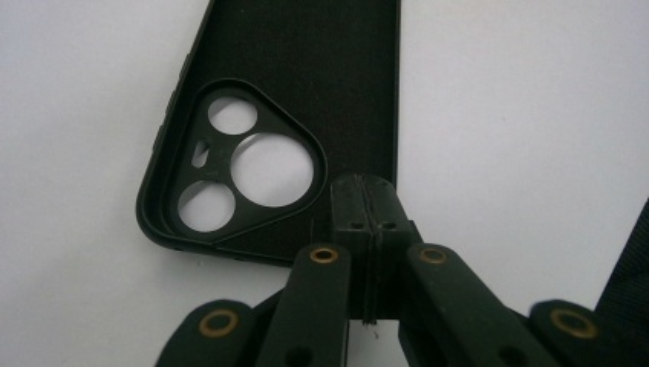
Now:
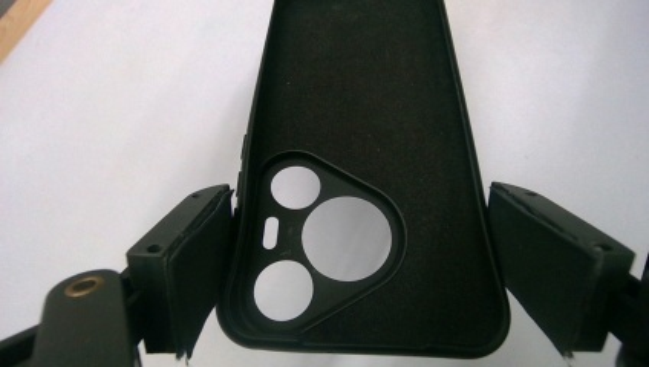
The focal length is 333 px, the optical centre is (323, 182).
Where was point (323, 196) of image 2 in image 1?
on the gripper
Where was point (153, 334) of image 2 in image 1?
on the gripper
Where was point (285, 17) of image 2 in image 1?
out of view
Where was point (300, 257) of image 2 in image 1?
on the gripper
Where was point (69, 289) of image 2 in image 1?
on the gripper
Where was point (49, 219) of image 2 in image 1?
out of view
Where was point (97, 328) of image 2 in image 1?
on the gripper
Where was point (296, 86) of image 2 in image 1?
moved
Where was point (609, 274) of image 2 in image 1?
on the gripper
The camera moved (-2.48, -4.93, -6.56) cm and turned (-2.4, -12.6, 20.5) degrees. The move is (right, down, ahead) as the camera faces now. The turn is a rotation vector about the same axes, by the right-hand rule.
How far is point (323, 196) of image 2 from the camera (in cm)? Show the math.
Same point in image 1: it moves with the camera, so can't triangulate
Depth by eye ≈ 10.3 cm
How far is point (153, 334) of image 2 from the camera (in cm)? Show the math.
Same point in image 1: it moves with the camera, so can't triangulate
Depth by eye ≈ 6.7 cm
